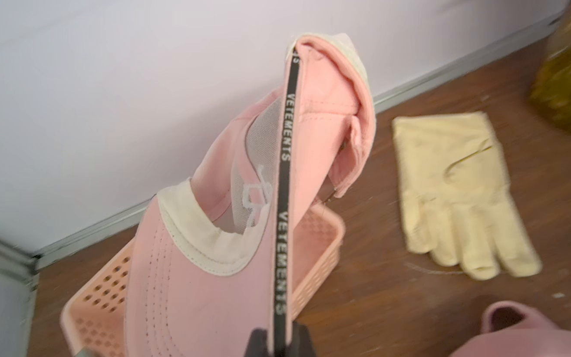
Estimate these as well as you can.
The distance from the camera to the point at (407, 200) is 41.6 centimetres.
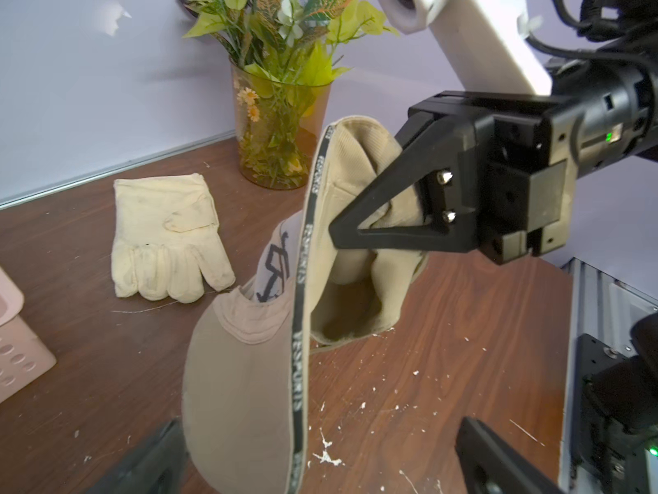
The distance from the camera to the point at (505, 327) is 40.6 centimetres.
